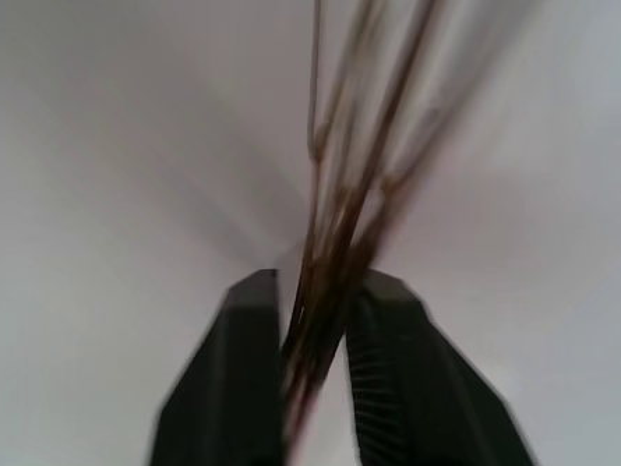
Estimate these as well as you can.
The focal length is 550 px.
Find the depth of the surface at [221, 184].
~104 millimeters
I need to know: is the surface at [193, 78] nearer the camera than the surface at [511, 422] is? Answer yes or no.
no
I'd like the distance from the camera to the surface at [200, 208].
~106 millimeters
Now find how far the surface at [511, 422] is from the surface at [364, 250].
~34 millimeters
